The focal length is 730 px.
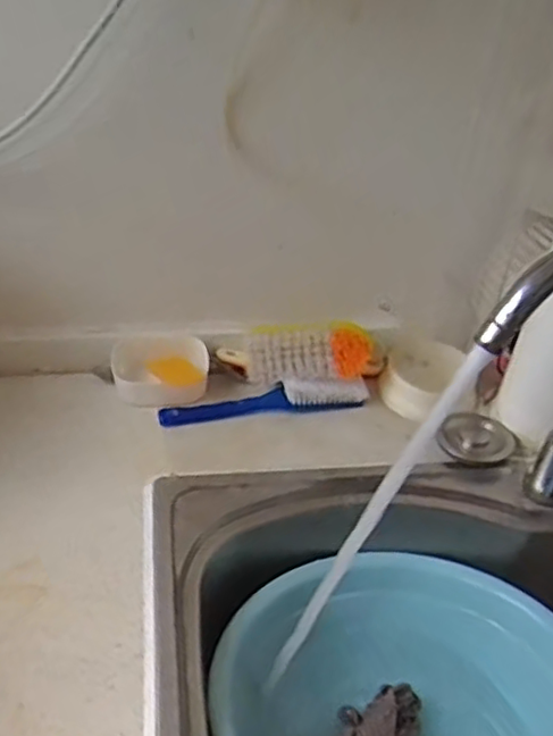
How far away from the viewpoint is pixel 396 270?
2.592 ft

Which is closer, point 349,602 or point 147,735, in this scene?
point 147,735

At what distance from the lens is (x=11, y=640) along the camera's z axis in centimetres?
57.8

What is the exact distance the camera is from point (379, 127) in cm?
69.6

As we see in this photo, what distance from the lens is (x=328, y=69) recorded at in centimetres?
67.2

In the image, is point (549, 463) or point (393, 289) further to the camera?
point (393, 289)

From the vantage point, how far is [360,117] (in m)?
0.698

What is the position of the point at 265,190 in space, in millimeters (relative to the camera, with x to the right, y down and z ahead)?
(-12, -186, 775)

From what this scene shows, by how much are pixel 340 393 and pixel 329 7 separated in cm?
37.7

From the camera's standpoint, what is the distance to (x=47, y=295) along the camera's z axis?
0.830m

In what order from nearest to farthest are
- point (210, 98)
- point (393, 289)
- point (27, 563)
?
point (27, 563) → point (210, 98) → point (393, 289)

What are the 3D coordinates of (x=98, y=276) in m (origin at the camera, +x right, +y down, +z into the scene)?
(-0.203, -0.104, 0.834)

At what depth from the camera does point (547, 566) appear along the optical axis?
0.824 meters

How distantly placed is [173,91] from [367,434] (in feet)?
1.309

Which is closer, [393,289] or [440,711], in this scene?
[440,711]

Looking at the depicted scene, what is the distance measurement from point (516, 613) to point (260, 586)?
25.8cm

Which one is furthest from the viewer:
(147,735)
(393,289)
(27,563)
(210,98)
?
(393,289)

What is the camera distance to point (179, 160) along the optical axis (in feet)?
2.497

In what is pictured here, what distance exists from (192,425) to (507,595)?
0.366m

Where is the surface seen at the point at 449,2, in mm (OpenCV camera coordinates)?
(145, -307, 632)

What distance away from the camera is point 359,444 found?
78.2 cm

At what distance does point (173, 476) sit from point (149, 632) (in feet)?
0.561

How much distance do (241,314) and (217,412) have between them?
0.138 meters
